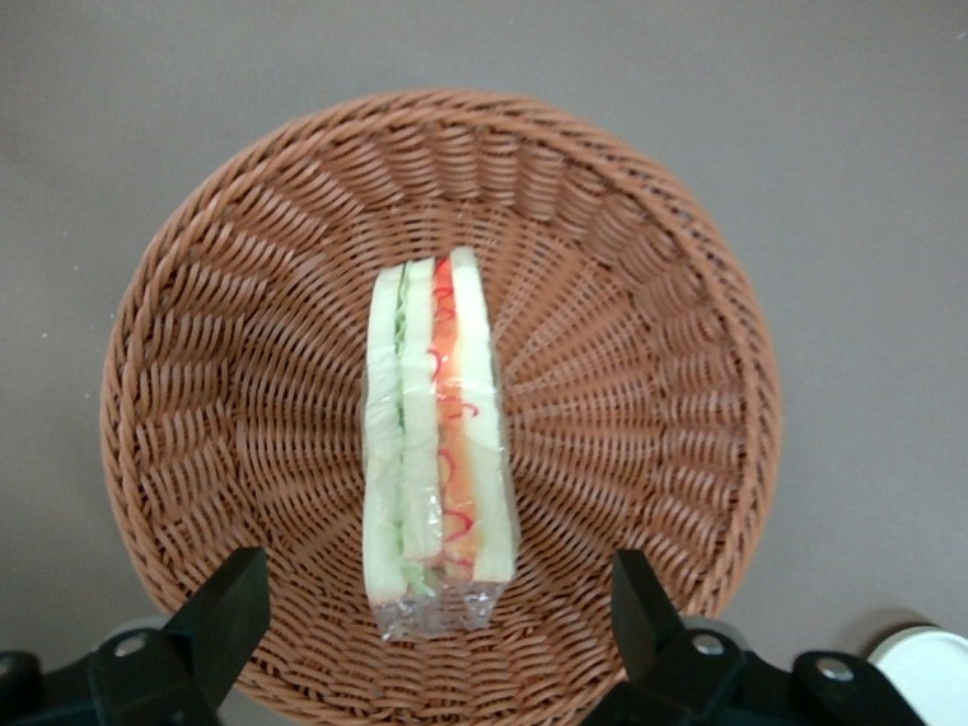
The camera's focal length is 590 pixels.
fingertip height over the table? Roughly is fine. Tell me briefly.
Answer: The fingertips are 14 centimeters off the table.
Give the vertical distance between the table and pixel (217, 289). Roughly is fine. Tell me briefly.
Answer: Relative to the table, the height of pixel (217, 289) is 3 centimeters.
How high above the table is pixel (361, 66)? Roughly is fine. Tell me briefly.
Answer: Relative to the table, the height of pixel (361, 66) is 0 centimeters.
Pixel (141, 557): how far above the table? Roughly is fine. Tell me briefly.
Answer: Measured up from the table, pixel (141, 557) is at 5 centimeters.
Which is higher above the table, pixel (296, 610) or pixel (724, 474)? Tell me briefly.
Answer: The one that's higher is pixel (724, 474).
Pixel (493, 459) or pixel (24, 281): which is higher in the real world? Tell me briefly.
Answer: The one that's higher is pixel (493, 459).
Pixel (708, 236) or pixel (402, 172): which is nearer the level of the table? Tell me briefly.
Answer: The one that's lower is pixel (402, 172).
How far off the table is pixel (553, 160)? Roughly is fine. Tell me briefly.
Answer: Relative to the table, the height of pixel (553, 160) is 5 centimeters.
